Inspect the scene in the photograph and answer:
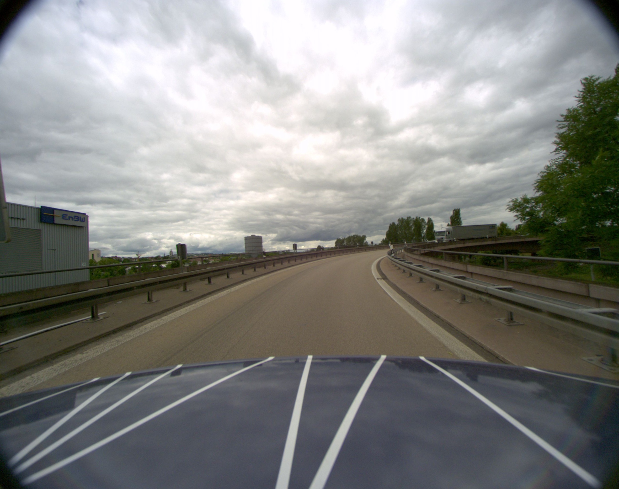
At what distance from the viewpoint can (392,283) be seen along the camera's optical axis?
27.8 feet

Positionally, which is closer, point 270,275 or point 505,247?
point 270,275

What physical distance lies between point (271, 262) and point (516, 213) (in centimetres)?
1138

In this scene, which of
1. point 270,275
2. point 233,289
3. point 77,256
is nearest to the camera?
point 233,289

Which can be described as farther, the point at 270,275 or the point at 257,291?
the point at 270,275

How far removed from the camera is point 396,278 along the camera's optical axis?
937cm

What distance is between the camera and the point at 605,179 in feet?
12.2

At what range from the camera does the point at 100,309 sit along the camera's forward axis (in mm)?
4188

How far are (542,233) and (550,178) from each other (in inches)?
60.4

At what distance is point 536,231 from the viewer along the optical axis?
6.64 metres

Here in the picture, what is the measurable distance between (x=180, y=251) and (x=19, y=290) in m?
33.8

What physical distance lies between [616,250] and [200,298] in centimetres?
924

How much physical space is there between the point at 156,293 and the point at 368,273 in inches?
365

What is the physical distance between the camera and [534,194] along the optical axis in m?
5.96

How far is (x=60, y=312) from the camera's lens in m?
3.56

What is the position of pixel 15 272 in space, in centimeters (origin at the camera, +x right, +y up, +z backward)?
(-3272, -279, -2407)

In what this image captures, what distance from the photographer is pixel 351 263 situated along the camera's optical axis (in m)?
16.8

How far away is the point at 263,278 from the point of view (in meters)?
10.7

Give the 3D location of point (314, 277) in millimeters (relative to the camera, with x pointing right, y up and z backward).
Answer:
(177, -1552, -11061)

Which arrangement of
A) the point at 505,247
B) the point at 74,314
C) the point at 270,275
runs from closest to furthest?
the point at 74,314
the point at 270,275
the point at 505,247

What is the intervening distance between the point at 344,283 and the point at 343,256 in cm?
1597

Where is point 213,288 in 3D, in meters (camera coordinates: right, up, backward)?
(-3.68, -1.55, -8.20)

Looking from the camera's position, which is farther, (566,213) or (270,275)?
(270,275)
